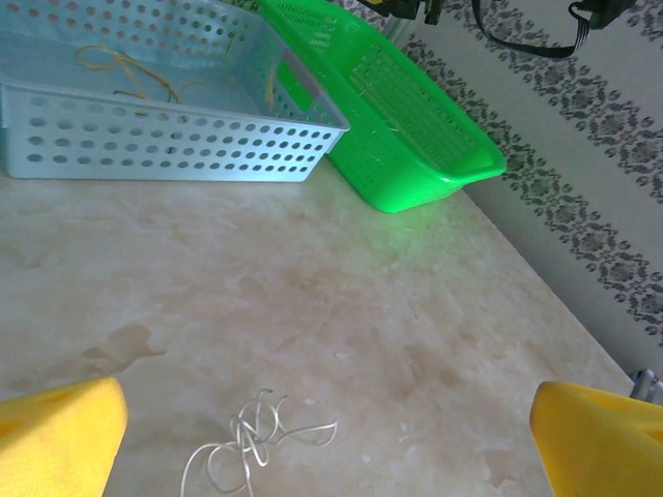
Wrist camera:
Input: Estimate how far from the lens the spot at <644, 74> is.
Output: 56.4 cm.
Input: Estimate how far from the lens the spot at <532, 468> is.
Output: 35.7 cm.
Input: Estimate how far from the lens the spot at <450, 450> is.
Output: 32.3 cm.
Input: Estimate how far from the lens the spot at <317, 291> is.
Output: 36.1 cm.
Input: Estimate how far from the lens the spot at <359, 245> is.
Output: 43.6 cm.
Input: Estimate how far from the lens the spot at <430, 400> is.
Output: 34.8 cm.
